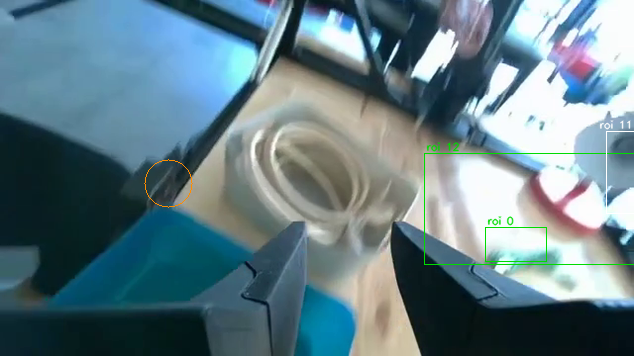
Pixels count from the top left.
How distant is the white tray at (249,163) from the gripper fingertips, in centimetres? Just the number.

22.0

